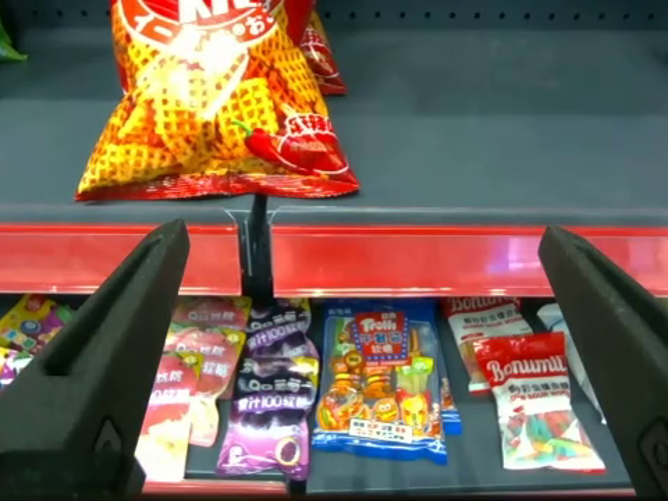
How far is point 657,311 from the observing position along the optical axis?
0.088 m

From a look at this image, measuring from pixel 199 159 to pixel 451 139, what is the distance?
165 millimetres

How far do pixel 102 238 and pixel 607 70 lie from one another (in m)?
0.411

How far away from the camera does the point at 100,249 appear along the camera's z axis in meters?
0.251

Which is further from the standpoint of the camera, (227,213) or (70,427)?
(227,213)

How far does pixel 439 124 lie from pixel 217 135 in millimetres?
163

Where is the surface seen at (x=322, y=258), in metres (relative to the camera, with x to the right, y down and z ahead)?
(-0.007, 0.004, 0.256)

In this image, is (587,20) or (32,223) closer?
(32,223)

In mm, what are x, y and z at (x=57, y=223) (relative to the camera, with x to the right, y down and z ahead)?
(-151, -15, 247)

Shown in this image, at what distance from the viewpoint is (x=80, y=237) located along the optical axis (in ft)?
0.816

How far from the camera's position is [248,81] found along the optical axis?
0.732ft

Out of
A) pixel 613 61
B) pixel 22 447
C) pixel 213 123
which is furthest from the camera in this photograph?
pixel 613 61

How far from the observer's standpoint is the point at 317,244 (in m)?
0.253

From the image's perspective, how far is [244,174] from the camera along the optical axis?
248 mm

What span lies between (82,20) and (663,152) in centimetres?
48.8

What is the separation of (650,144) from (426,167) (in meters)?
0.162

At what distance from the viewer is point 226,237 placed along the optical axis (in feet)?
0.803

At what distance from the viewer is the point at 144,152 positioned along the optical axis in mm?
229

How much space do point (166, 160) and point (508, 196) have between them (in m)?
0.191

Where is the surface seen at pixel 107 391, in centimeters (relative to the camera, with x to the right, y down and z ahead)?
(-3.8, 2.4, 7.6)

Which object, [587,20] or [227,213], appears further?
[587,20]

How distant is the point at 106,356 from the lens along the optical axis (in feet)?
0.254

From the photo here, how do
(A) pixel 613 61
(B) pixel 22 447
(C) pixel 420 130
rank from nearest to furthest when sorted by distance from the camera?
(B) pixel 22 447, (C) pixel 420 130, (A) pixel 613 61
